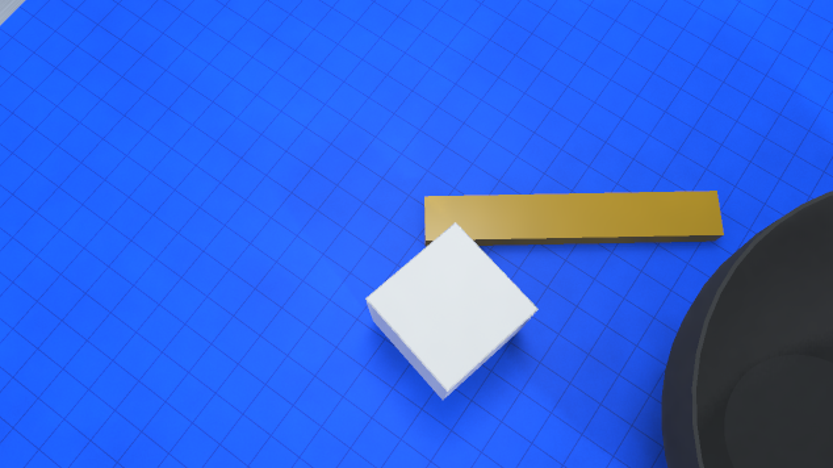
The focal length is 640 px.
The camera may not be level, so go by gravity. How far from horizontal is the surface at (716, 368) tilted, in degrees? 36
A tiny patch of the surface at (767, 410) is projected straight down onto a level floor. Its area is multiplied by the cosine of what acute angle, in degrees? 0
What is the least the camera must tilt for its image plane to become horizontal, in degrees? 18
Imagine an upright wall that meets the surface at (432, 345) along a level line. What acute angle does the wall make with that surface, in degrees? 90
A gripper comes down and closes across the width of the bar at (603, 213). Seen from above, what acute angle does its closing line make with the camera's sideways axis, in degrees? 89
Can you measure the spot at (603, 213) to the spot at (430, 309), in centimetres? 10.5
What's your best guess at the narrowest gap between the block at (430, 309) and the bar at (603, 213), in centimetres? 0.5
